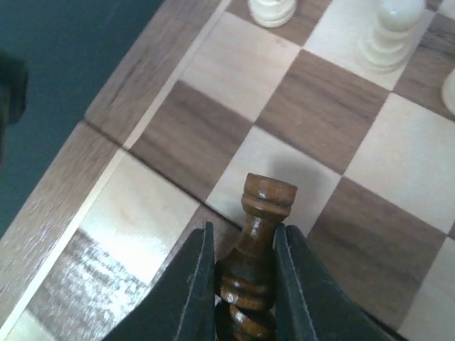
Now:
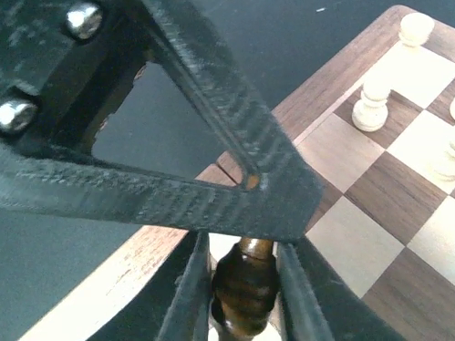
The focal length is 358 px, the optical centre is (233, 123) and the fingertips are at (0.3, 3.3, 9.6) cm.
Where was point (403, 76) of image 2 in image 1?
out of view
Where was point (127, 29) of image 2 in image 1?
out of view
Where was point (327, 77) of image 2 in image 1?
out of view
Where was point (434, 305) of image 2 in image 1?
[386, 245]
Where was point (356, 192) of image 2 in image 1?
[271, 117]
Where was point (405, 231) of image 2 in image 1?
[339, 155]
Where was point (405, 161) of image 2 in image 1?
[329, 58]
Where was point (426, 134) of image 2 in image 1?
[352, 12]
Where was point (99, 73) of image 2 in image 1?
out of view
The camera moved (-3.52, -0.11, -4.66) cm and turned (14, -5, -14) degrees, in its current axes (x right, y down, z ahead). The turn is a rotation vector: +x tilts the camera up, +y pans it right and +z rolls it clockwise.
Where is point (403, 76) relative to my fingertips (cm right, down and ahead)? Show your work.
Match in image 1: out of view, so can't triangulate
Depth ≈ 17.7 cm
Right of the camera = (x − centre x) × depth ÷ focal length = (403 − 233) × 17.7 ÷ 358 = 8.4 cm
Down from the camera = (y − centre y) × depth ÷ focal length = (76 − 123) × 17.7 ÷ 358 = -2.3 cm
Offset = (right, down, depth) − fingertips = (8.4, -2.3, 17.7) − (0.3, 3.3, 9.6) = (8.1, -5.6, 8.1) cm
Would closing now pinch that exact spot? no
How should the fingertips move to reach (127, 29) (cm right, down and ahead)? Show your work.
Match in image 1: out of view, so can't triangulate
Depth ≈ 8.3 cm
Right of the camera = (x − centre x) × depth ÷ focal length = (127 − 233) × 8.3 ÷ 358 = -2.5 cm
Down from the camera = (y − centre y) × depth ÷ focal length = (29 − 123) × 8.3 ÷ 358 = -2.2 cm
Offset = (right, down, depth) − fingertips = (-2.5, -2.2, 8.3) − (0.3, 3.3, 9.6) = (-2.8, -5.5, -1.3) cm
Would closing now pinch that exact spot? no
